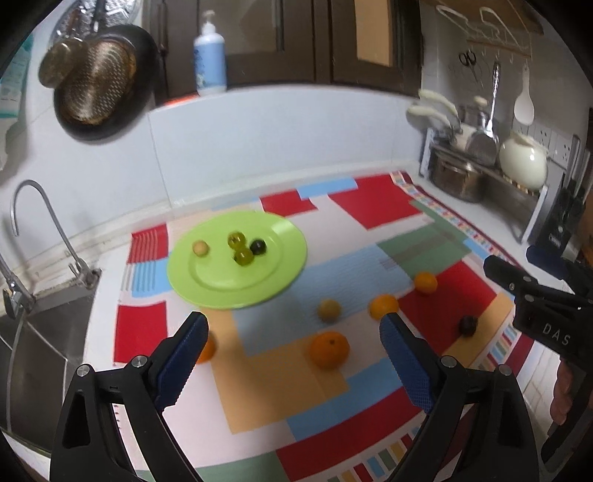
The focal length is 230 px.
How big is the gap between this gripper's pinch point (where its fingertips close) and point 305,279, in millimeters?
185

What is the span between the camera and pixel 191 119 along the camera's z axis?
333 millimetres

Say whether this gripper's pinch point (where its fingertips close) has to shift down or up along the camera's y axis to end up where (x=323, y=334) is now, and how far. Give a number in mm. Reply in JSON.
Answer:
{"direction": "down", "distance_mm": 48}

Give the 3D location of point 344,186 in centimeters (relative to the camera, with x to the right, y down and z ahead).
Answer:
(12.2, -15.5, 52.0)

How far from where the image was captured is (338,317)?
0.865ft

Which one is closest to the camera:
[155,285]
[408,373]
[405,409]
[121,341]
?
[408,373]

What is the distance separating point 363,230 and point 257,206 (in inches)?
8.48

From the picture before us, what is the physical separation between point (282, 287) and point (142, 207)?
345mm

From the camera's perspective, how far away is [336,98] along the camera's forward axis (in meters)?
0.410

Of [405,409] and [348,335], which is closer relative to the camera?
[405,409]

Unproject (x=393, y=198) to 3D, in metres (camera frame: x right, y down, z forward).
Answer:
(0.237, -0.128, 0.498)

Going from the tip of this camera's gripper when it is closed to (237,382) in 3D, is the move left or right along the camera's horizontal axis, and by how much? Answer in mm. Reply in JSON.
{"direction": "left", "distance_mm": 59}

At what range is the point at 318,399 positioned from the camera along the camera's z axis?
0.189 m

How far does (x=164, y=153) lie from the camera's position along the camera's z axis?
0.349 m

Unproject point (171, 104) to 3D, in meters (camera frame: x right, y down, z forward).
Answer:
(-0.225, -0.271, 0.308)

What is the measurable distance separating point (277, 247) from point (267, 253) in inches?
0.73

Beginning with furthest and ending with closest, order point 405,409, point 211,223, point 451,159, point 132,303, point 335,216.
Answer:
point 451,159
point 335,216
point 211,223
point 132,303
point 405,409

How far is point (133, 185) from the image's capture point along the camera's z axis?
354mm

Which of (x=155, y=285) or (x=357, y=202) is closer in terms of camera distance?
(x=155, y=285)

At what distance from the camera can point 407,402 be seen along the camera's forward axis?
6.87 inches

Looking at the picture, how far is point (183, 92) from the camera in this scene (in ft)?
1.108

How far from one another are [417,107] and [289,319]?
1.979 ft

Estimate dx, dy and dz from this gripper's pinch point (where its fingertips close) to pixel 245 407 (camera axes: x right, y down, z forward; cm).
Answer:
(-4.7, 11.8, 5.2)

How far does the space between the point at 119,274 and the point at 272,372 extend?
1.079 ft

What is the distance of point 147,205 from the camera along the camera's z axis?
1.289ft

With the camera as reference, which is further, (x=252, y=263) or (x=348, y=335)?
(x=252, y=263)

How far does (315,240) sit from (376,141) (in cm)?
35.1
